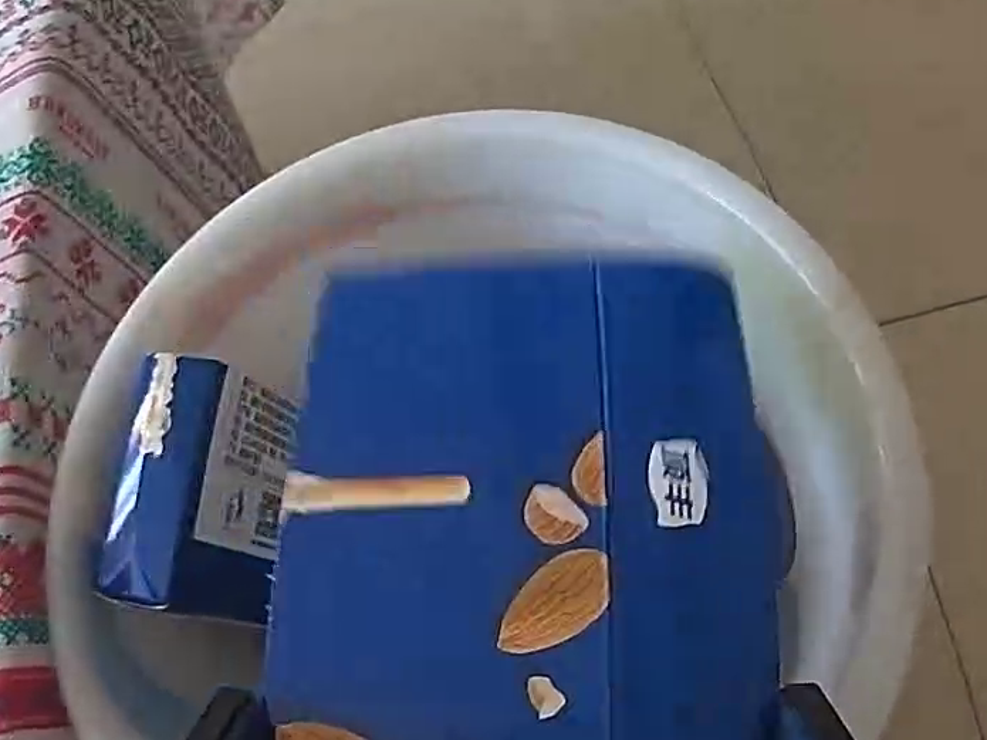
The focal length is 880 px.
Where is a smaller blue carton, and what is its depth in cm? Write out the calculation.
Location: (202, 472)
Edges: (177, 613), (217, 360)
Apparent size = sqrt((217 - 177)^2 + (613 - 360)^2) = 256 px
Actual size ≈ 5.6 cm
Distance from the camera = focal length * actual size / apparent size = 880 * 5.6 / 256 = 19.2 cm
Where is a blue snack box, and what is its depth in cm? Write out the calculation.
Location: (533, 492)
Edges: (278, 570), (774, 593)
Apparent size = sqrt((774 - 278)^2 + (593 - 570)^2) = 497 px
Actual size ≈ 6.7 cm
Distance from the camera = focal length * actual size / apparent size = 880 * 6.7 / 497 = 11.9 cm
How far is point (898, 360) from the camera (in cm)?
48.2
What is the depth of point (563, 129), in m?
0.186
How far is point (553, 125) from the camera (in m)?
0.186
